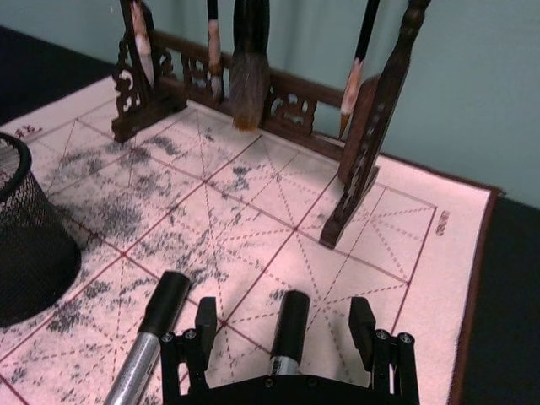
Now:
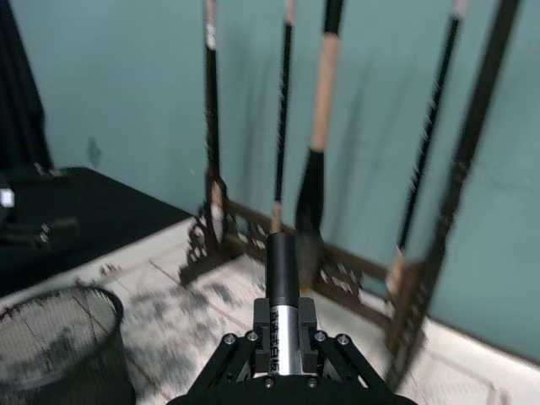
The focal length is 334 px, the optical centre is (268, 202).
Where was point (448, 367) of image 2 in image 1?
[397, 196]
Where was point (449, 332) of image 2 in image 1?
[400, 165]
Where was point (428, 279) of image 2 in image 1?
[387, 95]
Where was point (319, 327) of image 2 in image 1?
[271, 171]
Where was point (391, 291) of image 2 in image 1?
[345, 114]
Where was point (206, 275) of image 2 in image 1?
[145, 130]
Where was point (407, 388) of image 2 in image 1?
[358, 216]
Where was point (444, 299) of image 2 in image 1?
[398, 135]
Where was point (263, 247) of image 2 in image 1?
[203, 85]
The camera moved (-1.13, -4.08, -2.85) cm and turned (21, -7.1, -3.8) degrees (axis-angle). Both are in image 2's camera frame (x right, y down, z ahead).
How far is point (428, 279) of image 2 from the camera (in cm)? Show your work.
Same point in image 1: (387, 95)
Lens distortion: small
With the camera's turn undone = (387, 95) rotated by (-21, 7.1, 3.8) degrees = (433, 228)
Shift in y = 228 - 279 = -51 px
Pixels from centre = 228 - 202 = 26 px
Depth = (focal length × move down - pixels from centre × move ahead) / shift = (334 × (-4.08) - 26 × (-2.85)) / (-51) = (-1362.72 - (-74.1)) / (-51) = -1288.62 / (-51) = 25.3 cm
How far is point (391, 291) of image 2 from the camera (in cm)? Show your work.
Same point in image 1: (345, 114)
Lens distortion: small
With the camera's turn undone = (345, 114) rotated by (-21, 7.1, 3.8) degrees = (390, 244)
Shift in y = 244 - 291 = -47 px
Pixels from centre = 244 - 202 = 42 px
Depth = (focal length × move down - pixels from centre × move ahead) / shift = (334 × (-4.08) - 42 × (-2.85)) / (-47) = (-1362.72 - (-119.7)) / (-47) = -1243.02 / (-47) = 26.4 cm
